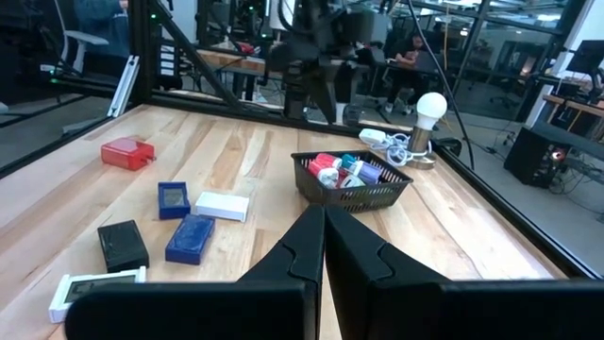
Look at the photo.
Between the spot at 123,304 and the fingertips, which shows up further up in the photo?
The fingertips.
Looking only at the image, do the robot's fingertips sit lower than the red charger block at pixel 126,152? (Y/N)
Y.
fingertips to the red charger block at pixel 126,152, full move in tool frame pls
Left by 26.2 centimetres, down by 7.4 centimetres and forward by 32.3 centimetres.
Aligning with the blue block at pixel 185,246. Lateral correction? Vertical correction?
Left by 12.7 centimetres and down by 12.2 centimetres.
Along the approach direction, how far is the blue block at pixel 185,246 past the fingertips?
16.4 centimetres.
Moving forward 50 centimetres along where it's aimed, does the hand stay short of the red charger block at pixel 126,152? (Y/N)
N.
